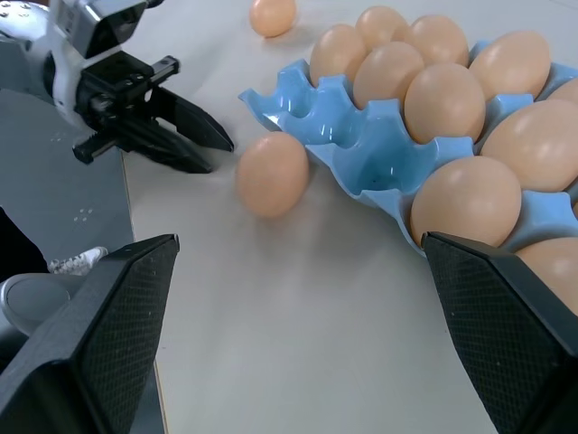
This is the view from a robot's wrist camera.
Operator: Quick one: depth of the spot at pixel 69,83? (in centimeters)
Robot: 25 centimetres
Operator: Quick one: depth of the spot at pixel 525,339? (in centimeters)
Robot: 6 centimetres
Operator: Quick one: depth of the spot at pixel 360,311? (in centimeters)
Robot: 18 centimetres
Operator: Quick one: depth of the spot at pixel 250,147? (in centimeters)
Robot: 20 centimetres
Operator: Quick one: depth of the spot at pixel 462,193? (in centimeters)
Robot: 14 centimetres
